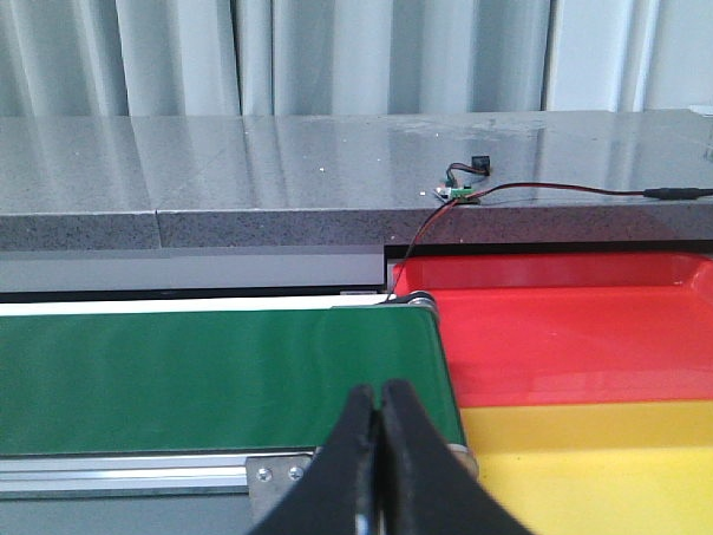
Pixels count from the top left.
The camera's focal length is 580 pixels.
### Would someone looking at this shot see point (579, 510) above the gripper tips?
No.

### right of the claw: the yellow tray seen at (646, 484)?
Yes

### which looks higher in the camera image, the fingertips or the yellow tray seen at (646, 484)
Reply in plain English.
In the camera image, the fingertips appear higher than the yellow tray seen at (646, 484).

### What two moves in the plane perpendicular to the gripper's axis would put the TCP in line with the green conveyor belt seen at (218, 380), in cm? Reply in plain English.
The in-plane displacement from the gripper axis to the green conveyor belt seen at (218, 380) amounts to 9.7 cm to the left and 11.2 cm down.

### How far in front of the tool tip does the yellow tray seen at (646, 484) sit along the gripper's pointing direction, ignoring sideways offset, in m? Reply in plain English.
The along-axis distance from the fingertips to the yellow tray seen at (646, 484) works out to 0.193 m.

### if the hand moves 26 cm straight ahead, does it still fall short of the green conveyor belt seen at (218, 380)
No

